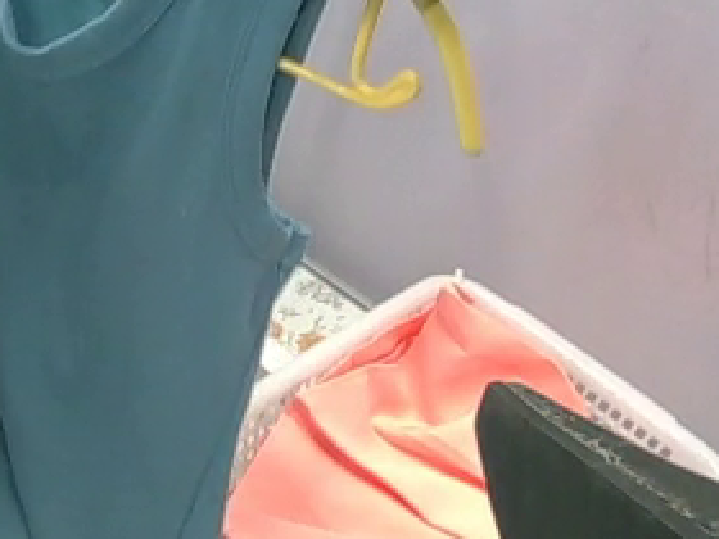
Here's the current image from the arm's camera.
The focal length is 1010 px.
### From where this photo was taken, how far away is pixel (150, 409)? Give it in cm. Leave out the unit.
50.4

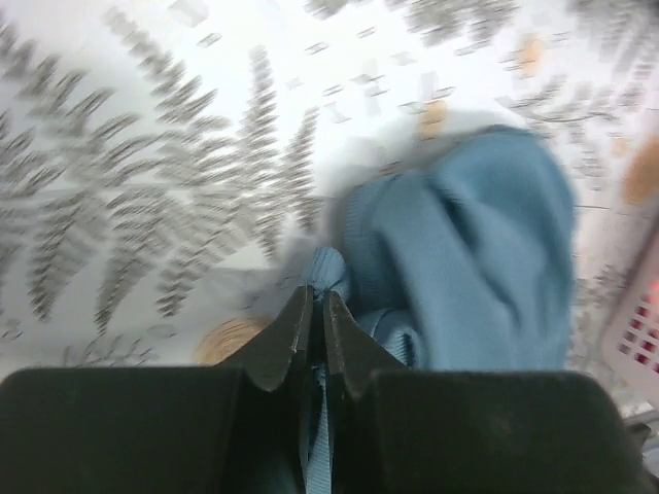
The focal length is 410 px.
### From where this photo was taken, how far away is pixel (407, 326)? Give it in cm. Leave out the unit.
13.9

